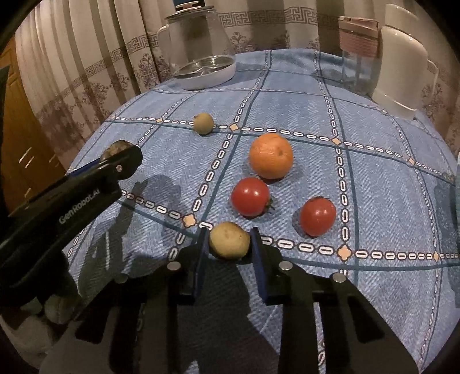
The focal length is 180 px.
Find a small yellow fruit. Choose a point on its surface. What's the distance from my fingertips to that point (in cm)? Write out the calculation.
Where the fingertips would meet: pixel (229, 237), depth ≈ 12.9 cm
Small yellow fruit: pixel (203, 122), depth ≈ 20.5 cm
Forward = object depth - fingertip depth = 20.5 - 12.9 = 7.6 cm
Right of the fingertips ≈ -3.1 cm
Down from the fingertips ≈ -11.7 cm
Distance = √(forward² + right² + down²) = √(7.6² + (-3.1)² + (-11.7)²) = 14.3 cm
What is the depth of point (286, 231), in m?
0.12
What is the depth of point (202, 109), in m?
0.26
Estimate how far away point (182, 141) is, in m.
0.21
